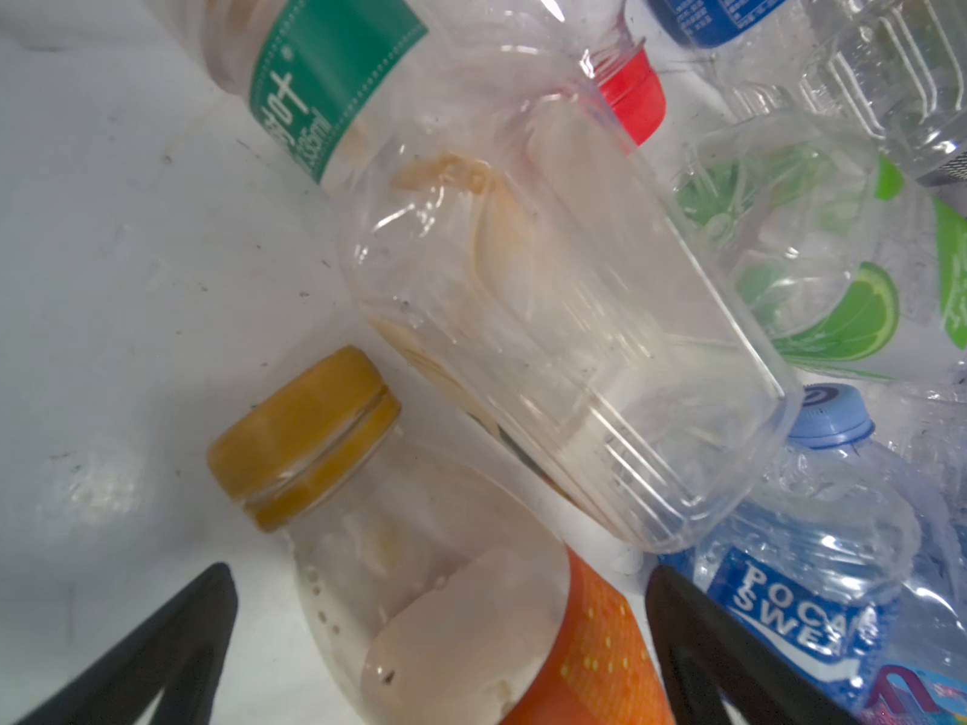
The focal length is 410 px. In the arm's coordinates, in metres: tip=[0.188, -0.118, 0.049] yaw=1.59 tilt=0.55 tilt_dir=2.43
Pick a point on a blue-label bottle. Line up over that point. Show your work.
Blue-label bottle: at (791, 621)
Where the gripper would land: (440, 593)
Offset right in the picture ≈ 0.102 m
Offset up in the picture ≈ -0.022 m
Picture right, in the arm's axes = (cos(yaw), sin(yaw)) = (cos(1.59), sin(1.59)) = (-0.019, 1.000)
Picture up, in the arm's axes = (-sin(yaw), cos(yaw)) = (-1.000, -0.019)
Move = offset right × picture right + offset up × picture up = 0.102 × (-0.019, 1.000) + (-0.022) × (-1.000, -0.019) = (0.020, 0.102) m
New position = tip + move = (0.188, -0.118) + (0.020, 0.102) = (0.208, -0.016) m
Distance to move = √(0.020² + 0.102²) = 0.104 m
Already lined up (within 0.02 m)? 0.104 ≥ 0.02, so no
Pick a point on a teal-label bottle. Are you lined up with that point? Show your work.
Teal-label bottle: at (327, 94)
Where the gripper would land: (440, 593)
Offset right in the picture ≈ -0.024 m
Offset up in the picture ≈ 0.096 m
Picture right, in the arm's axes = (cos(yaw), sin(yaw)) = (cos(1.59), sin(1.59)) = (-0.019, 1.000)
Picture up, in the arm's axes = (-sin(yaw), cos(yaw)) = (-1.000, -0.019)
Move = offset right × picture right + offset up × picture up = -0.024 × (-0.019, 1.000) + 0.096 × (-1.000, -0.019) = (-0.096, -0.026) m
New position = tip + move = (0.188, -0.118) + (-0.096, -0.026) = (0.092, -0.144) m
Distance to move = √((-0.096)² + (-0.026)²) = 0.099 m
Lined up (within 0.02 m)? 0.099 ≥ 0.02, so no
